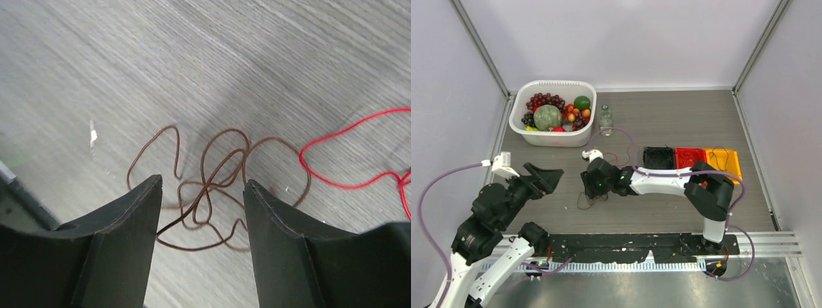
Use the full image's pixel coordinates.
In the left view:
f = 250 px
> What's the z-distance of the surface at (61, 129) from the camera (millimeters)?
227 millimeters
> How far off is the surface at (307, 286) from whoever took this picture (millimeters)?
63 millimeters
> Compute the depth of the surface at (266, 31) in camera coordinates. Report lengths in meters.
0.166 meters
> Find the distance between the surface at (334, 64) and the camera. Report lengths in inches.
6.2 inches
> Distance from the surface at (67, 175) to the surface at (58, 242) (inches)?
8.4 inches
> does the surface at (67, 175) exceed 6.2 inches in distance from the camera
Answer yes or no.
yes
